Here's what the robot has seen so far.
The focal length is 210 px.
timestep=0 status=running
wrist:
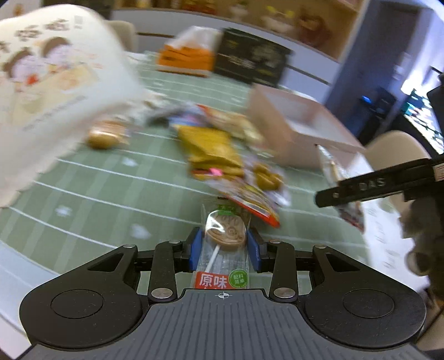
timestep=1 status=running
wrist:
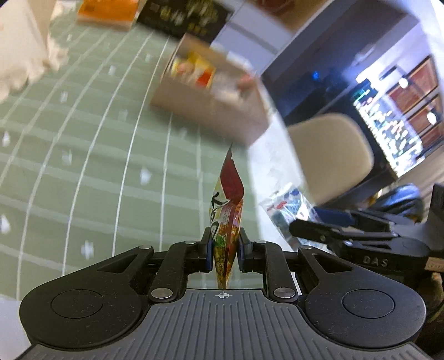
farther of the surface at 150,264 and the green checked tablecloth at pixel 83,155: The green checked tablecloth at pixel 83,155.
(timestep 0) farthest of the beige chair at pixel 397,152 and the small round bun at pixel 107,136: The beige chair.
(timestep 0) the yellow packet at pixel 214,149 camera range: 28 cm.
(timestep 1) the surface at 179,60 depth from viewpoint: 35 cm.
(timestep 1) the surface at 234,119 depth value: 32 cm.
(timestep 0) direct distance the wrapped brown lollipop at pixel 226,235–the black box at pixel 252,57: 61 cm.
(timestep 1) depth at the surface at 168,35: 45 cm.
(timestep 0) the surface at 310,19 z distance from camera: 112 cm.
